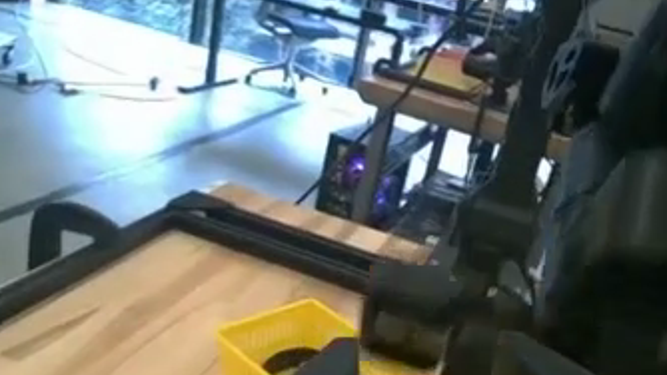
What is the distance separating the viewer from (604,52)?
11.26 inches

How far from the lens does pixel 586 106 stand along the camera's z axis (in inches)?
11.75

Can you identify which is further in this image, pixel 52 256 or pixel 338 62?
pixel 338 62

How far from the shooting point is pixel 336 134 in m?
2.76

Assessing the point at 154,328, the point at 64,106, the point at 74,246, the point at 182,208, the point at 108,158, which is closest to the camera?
the point at 154,328

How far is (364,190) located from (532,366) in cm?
214.9

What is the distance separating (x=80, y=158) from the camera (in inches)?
127.76

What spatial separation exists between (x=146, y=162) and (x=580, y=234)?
3309 mm

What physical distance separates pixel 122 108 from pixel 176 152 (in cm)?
78.8

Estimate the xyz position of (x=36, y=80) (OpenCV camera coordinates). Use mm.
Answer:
(-1818, -647, 4161)

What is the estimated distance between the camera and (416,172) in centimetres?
311.7

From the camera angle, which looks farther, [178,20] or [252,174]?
[178,20]

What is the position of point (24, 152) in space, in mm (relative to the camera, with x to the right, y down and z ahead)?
(-1463, -159, 3188)

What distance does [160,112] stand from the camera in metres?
4.21

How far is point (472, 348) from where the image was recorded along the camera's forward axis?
0.21m

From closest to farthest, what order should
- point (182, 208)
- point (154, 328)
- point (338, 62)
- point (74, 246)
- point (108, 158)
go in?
1. point (154, 328)
2. point (74, 246)
3. point (182, 208)
4. point (108, 158)
5. point (338, 62)

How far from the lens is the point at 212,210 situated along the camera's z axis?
829 mm

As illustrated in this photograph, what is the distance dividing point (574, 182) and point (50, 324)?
0.48m

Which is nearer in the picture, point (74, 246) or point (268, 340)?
point (268, 340)

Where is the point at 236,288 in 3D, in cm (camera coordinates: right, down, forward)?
(-10.3, 10.9, 69.4)

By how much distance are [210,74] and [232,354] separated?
14.900ft

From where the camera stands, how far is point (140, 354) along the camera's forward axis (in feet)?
1.83

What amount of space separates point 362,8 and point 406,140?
203.5 cm
